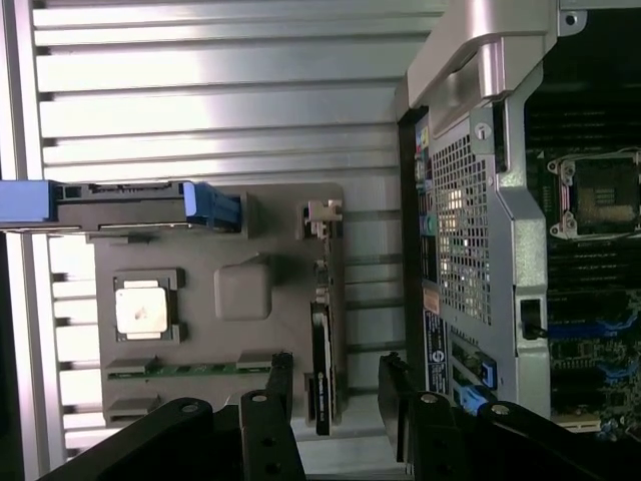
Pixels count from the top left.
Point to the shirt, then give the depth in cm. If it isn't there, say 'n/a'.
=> n/a
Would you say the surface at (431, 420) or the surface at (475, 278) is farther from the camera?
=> The surface at (475, 278)
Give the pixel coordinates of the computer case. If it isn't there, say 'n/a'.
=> (467, 231)
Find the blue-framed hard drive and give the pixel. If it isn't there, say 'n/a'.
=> (120, 199)
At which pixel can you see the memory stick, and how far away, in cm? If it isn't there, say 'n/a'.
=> (190, 368), 33.8 cm
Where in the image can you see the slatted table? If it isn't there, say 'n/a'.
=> (199, 101)
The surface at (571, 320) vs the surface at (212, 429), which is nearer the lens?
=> The surface at (212, 429)
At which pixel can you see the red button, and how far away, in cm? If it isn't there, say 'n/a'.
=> n/a
